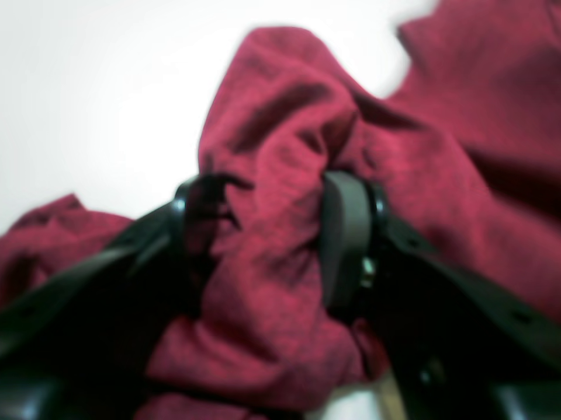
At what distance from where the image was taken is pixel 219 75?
16.4 centimetres

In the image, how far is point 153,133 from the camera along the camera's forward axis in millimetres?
152

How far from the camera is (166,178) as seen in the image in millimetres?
142

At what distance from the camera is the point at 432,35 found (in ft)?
0.525

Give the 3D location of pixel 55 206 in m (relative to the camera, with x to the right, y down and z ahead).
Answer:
(-0.100, -0.001, 0.138)

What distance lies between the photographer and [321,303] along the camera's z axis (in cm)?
9.9

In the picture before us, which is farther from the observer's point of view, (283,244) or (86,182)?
(86,182)

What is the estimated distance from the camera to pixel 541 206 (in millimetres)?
131

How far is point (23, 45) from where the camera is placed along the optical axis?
0.590ft

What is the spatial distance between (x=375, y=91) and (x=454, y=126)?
1.52 inches

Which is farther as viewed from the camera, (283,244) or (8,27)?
(8,27)

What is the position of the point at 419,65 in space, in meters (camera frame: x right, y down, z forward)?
(0.068, -0.071, 0.158)

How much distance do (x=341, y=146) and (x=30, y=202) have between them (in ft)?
0.462

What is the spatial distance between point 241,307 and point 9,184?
5.30 inches

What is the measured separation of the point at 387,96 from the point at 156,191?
4.50 inches

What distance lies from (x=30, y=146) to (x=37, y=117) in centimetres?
1.7

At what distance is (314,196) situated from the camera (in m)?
0.107

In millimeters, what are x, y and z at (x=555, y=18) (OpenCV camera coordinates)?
(134, -94, 158)

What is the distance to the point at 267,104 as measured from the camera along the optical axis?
0.128m

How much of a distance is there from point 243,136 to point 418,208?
0.072 m
